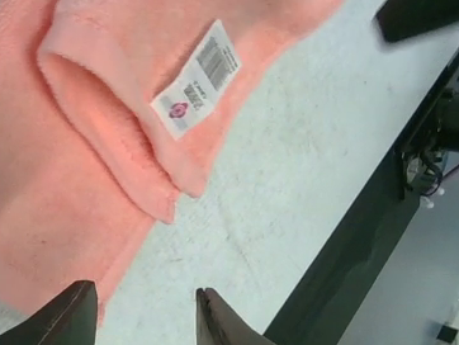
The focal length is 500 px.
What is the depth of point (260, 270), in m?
0.354
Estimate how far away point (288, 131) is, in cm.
33.3
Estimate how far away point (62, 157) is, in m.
0.207
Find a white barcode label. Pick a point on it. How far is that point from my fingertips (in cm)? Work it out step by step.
Where the fingertips would meet: pixel (144, 296), depth ~ 14.9 cm
White barcode label: pixel (190, 99), depth ~ 22.1 cm
Ahead = object depth - fingertip depth = 22.1 - 14.9 = 7.2 cm
Right of the fingertips ~ 1.8 cm
Down from the fingertips ~ -7.9 cm
Straight-line distance = sqrt(ahead**2 + right**2 + down**2) = sqrt(7.2**2 + 1.8**2 + (-7.9)**2) = 10.8 cm
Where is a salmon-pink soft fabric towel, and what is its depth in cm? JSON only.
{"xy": [32, 169], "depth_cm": 19.9}
